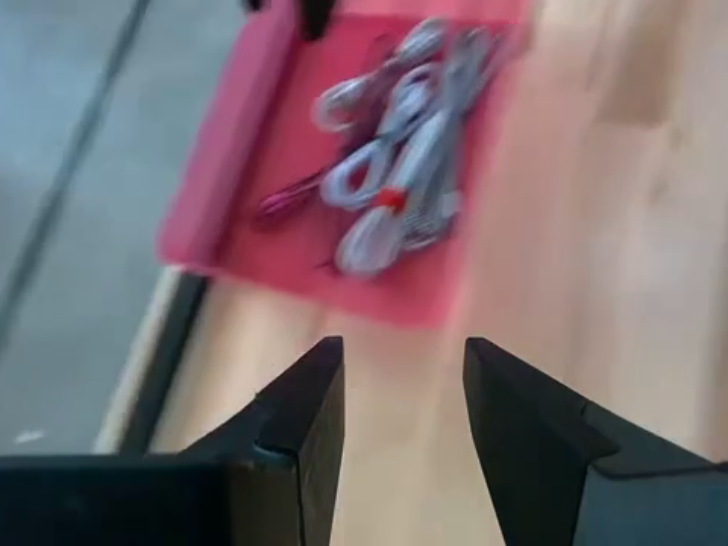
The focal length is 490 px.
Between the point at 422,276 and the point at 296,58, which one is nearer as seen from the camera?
the point at 422,276

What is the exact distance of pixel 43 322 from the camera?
1.51m

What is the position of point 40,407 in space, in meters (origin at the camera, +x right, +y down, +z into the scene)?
(-0.947, 0.393, 1.436)

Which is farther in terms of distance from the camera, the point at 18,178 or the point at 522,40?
the point at 18,178

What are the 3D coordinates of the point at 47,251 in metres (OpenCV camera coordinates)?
(-1.010, -0.070, 1.574)

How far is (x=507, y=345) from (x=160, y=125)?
1559 mm

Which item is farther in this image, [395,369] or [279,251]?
[279,251]

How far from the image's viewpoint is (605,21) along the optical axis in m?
0.33

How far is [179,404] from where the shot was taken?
0.34 m

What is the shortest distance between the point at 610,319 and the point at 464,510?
0.447 ft

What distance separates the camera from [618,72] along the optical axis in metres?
0.32

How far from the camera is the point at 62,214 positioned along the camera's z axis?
159.2 cm

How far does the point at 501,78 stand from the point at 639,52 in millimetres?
88

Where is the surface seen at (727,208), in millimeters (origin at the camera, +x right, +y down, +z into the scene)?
(207, -37, 274)

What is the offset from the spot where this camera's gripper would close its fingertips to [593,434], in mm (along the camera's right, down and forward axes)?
(19, 2, -44)

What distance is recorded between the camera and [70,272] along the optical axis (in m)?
1.53

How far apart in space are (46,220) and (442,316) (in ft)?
5.60

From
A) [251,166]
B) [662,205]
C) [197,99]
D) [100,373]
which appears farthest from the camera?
[197,99]

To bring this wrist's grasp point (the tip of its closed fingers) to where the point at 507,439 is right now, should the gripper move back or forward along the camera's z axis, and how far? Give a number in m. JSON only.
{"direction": "back", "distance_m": 0.027}

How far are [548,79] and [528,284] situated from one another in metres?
0.14

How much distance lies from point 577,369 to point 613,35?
0.732ft

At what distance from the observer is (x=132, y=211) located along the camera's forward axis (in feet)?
4.96

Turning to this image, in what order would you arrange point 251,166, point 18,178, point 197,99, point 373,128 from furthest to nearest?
point 18,178, point 197,99, point 251,166, point 373,128

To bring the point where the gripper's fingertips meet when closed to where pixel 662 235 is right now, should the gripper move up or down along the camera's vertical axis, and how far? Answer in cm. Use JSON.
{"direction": "up", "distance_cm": 4.2}

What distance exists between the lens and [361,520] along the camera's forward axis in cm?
28.7

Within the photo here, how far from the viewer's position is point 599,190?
298 millimetres

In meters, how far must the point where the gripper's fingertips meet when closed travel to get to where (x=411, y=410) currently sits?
0.20
